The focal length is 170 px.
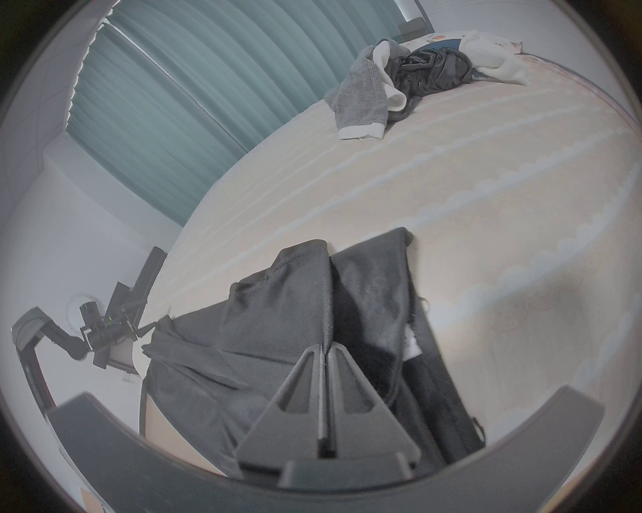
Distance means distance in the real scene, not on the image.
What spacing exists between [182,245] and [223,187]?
0.361 metres

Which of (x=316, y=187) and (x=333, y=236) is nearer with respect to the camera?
(x=333, y=236)

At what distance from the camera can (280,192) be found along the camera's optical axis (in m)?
0.309

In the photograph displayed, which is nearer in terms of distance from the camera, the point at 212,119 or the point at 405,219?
the point at 405,219

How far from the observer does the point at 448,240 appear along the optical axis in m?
0.108

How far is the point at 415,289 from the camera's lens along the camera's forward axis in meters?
0.104

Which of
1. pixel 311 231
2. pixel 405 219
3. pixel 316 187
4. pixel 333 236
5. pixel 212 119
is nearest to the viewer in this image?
pixel 405 219

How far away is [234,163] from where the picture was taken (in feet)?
4.843

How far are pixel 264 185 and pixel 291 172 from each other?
88 mm

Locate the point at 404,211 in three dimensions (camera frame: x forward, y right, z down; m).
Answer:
(0.142, 0.075, -0.040)

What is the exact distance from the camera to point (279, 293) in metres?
0.164

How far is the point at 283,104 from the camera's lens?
43.08 inches

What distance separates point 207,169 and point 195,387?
198.1 cm

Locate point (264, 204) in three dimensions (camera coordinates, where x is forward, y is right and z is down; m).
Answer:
(0.322, -0.109, -0.103)

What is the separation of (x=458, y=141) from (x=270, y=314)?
0.279 meters

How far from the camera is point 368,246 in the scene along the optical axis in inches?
4.92

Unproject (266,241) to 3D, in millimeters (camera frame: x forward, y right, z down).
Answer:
(243, -77, -22)

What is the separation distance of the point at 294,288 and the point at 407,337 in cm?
10.1

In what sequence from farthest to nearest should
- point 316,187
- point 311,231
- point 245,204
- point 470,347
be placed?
1. point 245,204
2. point 316,187
3. point 311,231
4. point 470,347

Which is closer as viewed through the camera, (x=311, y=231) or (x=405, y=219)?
(x=405, y=219)

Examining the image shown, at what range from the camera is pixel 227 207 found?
0.498 meters

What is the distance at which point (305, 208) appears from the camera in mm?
231

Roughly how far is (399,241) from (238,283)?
0.616ft
